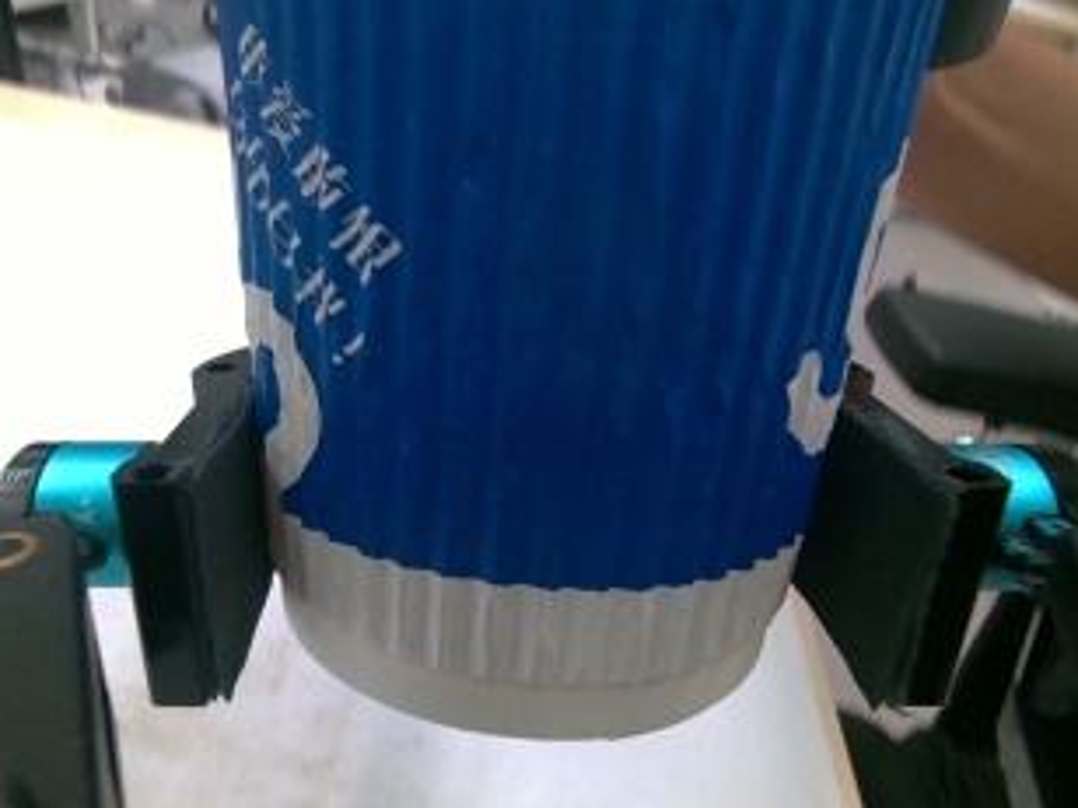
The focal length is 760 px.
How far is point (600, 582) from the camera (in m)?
0.074
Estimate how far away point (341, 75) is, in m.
0.060
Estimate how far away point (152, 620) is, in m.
0.076
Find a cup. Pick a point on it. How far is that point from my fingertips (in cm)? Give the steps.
Where the fingertips would meet: at (520, 438), depth ≈ 11.4 cm
Cup: at (565, 155), depth ≈ 5.8 cm
Forward = object depth - fingertip depth = 5.8 - 11.4 = -5.6 cm
Right of the fingertips ≈ -0.1 cm
Down from the fingertips ≈ -2.5 cm
Total distance = sqrt(forward^2 + right^2 + down^2) = sqrt((-5.6)^2 + (-0.1)^2 + (-2.5)^2) = 6.1 cm
